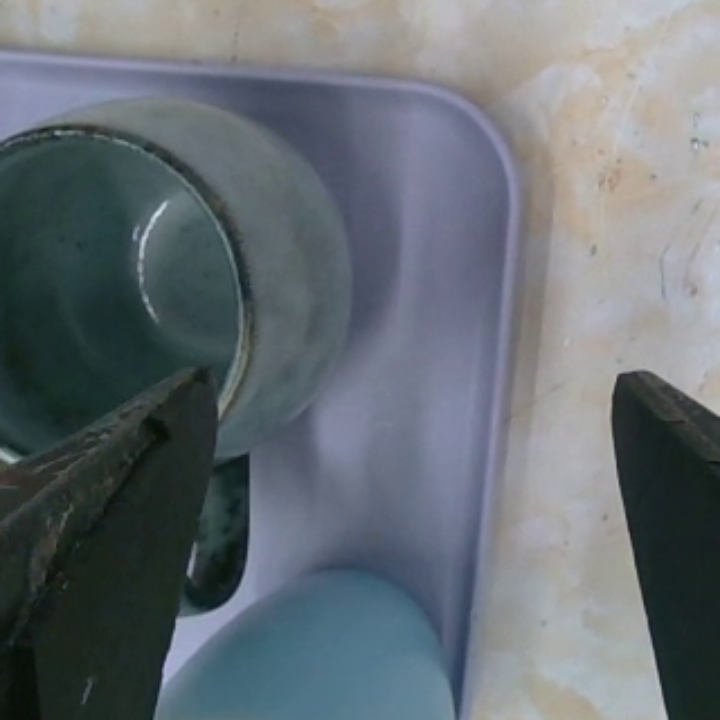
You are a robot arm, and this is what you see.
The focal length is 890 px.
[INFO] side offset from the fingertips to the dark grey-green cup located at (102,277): 9.5 centimetres to the left
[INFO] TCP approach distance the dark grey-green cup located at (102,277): 8.6 centimetres
